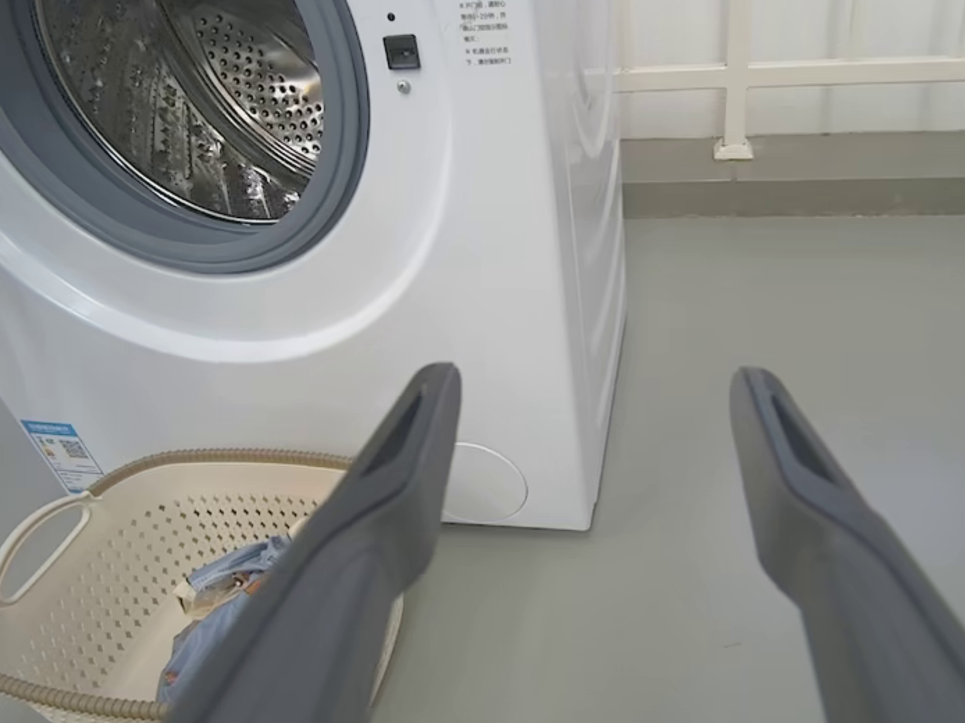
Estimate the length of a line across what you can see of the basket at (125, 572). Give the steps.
Actual size ≈ 22.2 cm
Edge pixels: (29, 704), (217, 449)
Apparent size = √((217 - 29)² + (704 - 449)²) = 317 px
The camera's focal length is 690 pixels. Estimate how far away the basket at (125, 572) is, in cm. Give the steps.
Depth = focal length × actual size / apparent size = 690 × 22.2 / 317 = 48.3 cm
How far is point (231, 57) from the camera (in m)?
0.685
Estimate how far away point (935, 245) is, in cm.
106.7
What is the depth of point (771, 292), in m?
0.989
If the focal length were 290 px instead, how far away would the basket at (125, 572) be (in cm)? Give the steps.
Depth = focal length × actual size / apparent size = 290 × 22.2 / 317 = 20.3 cm
